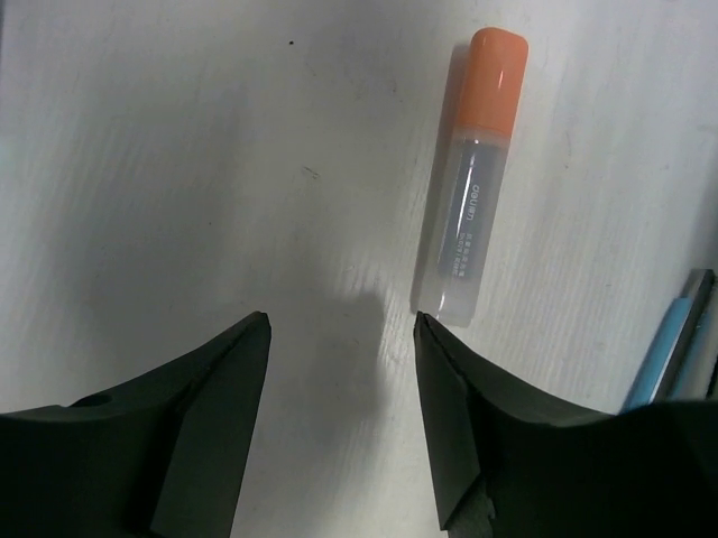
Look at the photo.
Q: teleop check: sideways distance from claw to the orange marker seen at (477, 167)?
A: 2.0 in right
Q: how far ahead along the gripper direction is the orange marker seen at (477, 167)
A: 2.3 in
